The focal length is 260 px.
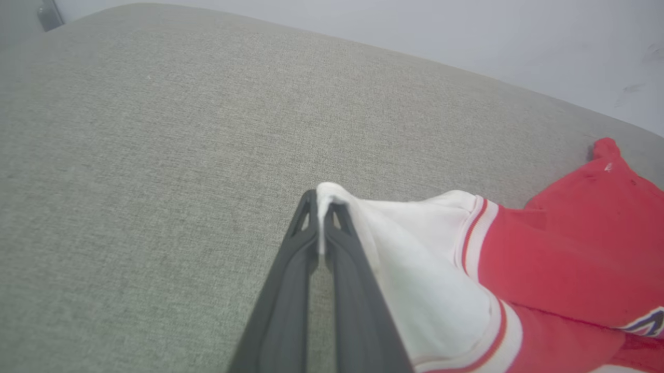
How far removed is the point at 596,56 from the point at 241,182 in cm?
83.5

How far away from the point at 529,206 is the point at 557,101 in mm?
301

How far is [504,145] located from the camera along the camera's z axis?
0.26 metres

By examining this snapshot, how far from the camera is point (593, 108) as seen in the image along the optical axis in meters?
0.65

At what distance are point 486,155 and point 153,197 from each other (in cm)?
28.0

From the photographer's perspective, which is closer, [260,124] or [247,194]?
[247,194]

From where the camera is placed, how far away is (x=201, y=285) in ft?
0.45

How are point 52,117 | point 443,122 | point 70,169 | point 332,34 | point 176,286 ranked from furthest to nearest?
point 332,34, point 443,122, point 52,117, point 70,169, point 176,286

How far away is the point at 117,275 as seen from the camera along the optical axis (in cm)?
13.2

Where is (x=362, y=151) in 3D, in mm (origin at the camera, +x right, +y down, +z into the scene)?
(25, -23, 217)

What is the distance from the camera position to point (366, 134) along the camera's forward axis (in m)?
0.23

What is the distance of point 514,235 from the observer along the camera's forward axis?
17.7cm

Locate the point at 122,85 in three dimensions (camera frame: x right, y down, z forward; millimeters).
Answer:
(-187, -82, 217)

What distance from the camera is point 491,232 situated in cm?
17.5

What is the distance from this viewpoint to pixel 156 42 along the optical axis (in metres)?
0.28

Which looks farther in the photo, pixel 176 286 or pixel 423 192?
pixel 423 192

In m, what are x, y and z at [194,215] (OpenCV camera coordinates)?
(-0.087, 0.023, 0.158)

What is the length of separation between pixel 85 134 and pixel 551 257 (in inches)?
13.46

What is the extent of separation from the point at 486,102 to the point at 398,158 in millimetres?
192

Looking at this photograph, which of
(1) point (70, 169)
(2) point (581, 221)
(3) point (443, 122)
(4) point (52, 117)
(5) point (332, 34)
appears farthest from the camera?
(5) point (332, 34)

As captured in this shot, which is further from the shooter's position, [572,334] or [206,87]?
[206,87]

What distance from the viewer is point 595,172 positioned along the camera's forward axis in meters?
0.25
